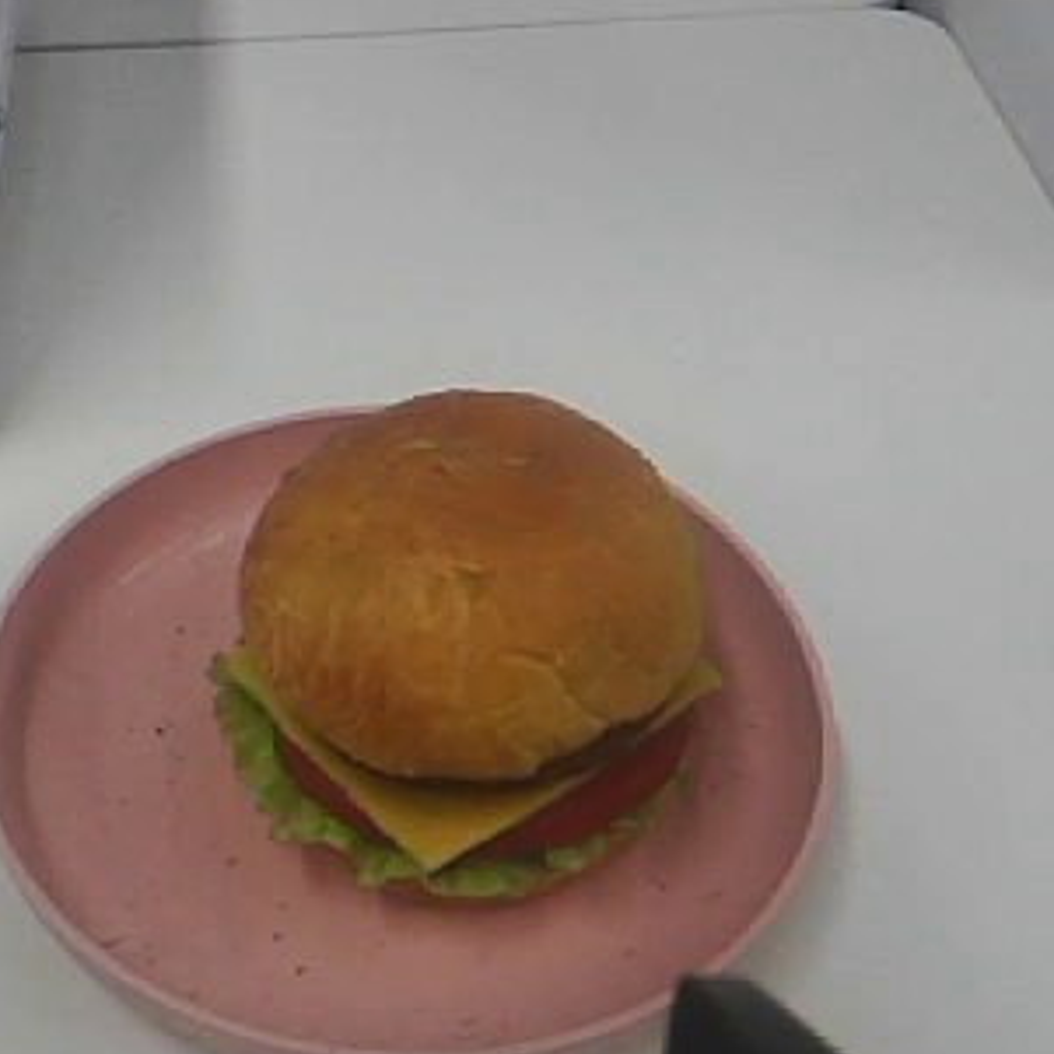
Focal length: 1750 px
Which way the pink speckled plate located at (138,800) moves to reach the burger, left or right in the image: right.
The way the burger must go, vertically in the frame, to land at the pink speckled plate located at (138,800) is down.
